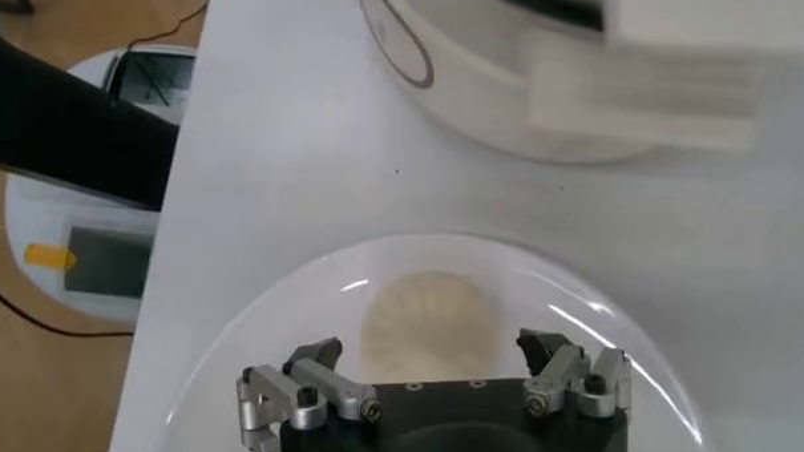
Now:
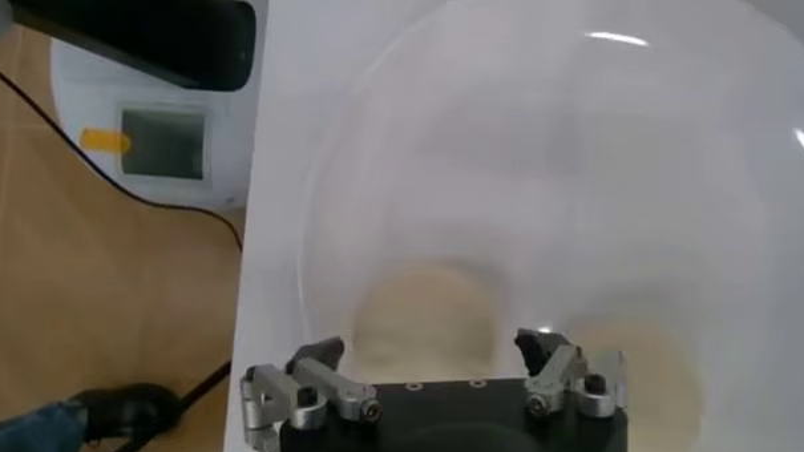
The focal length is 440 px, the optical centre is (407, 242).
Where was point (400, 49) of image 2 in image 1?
[265, 294]
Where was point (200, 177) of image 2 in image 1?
[139, 296]
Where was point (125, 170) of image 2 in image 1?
[67, 287]
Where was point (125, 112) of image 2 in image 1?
[74, 230]
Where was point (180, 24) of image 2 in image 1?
[133, 156]
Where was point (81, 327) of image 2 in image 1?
[2, 444]
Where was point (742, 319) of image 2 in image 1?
out of view
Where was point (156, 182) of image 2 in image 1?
[97, 300]
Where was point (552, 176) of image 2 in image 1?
hidden
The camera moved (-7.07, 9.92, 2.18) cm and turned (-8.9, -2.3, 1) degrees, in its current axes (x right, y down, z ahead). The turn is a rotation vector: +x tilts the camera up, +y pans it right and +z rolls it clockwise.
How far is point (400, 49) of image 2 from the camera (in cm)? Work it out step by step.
In image 1: (265, 294)
Lens distortion: small
With the camera's turn undone = (265, 294) rotated by (8.9, 2.3, -1) degrees = (285, 227)
Shift in y = 227 - 49 = 178 px
Pixels from centre = 227 - 242 = -15 px
Depth = (focal length * move down - pixels from centre * move ahead) / shift = (440 * 9.92 - (-15) * 2.18) / 178 = (4364.8 - (-32.7)) / 178 = 4397.5 / 178 = 24.7 cm
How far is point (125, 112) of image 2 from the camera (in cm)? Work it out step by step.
In image 1: (74, 230)
Lens distortion: small
With the camera's turn undone = (74, 230) rotated by (8.9, 2.3, -1) degrees = (95, 168)
Shift in y = 168 - 112 = 56 px
Pixels from centre = 168 - 242 = -74 px
Depth = (focal length * move down - pixels from centre * move ahead) / shift = (440 * 9.92 - (-74) * 2.18) / 56 = (4364.8 - (-161.32)) / 56 = 4526.12 / 56 = 80.8 cm
